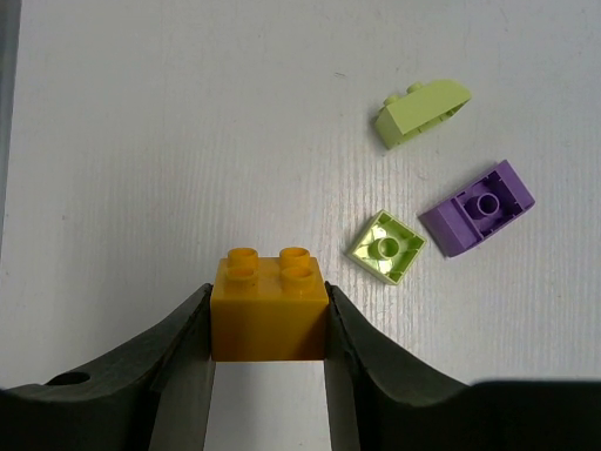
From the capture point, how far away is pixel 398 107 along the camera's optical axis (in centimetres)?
26.3

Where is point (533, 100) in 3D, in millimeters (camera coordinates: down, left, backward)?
(-81, -150, -301)

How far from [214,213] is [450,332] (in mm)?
162

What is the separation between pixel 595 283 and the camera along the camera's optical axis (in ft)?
0.948

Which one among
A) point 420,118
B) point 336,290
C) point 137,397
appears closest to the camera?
point 137,397

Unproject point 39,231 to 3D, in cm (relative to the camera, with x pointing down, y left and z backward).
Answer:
(0.4, 15.8, -27.4)

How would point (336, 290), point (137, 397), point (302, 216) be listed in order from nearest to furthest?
point (137, 397)
point (336, 290)
point (302, 216)

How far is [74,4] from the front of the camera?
0.292 m

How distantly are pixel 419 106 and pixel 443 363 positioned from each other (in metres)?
0.153

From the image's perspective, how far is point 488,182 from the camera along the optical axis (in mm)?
276

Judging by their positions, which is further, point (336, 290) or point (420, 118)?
point (420, 118)

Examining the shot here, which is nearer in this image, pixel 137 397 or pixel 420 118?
pixel 137 397

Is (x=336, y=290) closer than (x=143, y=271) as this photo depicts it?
Yes

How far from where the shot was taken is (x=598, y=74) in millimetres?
306

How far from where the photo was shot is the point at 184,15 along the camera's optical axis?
295mm

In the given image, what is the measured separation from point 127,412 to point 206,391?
59 mm

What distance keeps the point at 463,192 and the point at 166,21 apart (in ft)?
0.695

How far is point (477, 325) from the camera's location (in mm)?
281

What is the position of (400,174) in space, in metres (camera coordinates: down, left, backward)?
(-0.032, -0.063, -0.290)

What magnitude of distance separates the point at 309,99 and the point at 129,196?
127 millimetres

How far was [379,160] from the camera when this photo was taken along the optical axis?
0.291m

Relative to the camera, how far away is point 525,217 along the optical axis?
0.291m

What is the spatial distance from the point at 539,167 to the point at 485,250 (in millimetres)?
65
